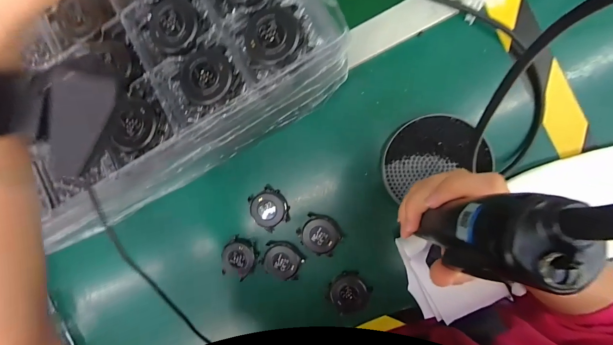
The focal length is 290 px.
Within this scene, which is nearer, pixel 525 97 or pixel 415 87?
pixel 525 97

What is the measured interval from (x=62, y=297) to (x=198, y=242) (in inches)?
8.44

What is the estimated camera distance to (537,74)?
0.318 meters

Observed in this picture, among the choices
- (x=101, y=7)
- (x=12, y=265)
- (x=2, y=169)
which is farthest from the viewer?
(x=101, y=7)

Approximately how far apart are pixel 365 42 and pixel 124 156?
0.285 m

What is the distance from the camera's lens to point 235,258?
14.64 inches

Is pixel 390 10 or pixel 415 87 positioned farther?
pixel 415 87

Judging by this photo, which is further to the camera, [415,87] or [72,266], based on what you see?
[72,266]

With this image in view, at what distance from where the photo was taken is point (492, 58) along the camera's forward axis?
1.113 feet

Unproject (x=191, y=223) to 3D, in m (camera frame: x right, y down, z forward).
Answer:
(-0.225, 0.100, 0.577)

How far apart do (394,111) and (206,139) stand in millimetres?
300

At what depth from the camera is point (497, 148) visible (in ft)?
1.137

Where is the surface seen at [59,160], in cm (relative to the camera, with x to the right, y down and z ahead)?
(-14.5, -0.7, 17.2)

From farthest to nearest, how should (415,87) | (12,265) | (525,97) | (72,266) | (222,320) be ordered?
1. (222,320)
2. (72,266)
3. (415,87)
4. (525,97)
5. (12,265)

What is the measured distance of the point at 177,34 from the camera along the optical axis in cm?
24.2

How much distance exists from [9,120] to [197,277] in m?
0.482

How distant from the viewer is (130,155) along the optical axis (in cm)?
25.3

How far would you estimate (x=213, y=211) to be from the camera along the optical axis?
0.600m

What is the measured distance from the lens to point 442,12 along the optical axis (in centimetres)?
32.7

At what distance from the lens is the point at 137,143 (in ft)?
0.817

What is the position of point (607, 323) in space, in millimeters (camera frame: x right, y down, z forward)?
(271, 136, 266)

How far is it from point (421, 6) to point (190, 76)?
26.3 cm

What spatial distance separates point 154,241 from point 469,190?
1.742 ft
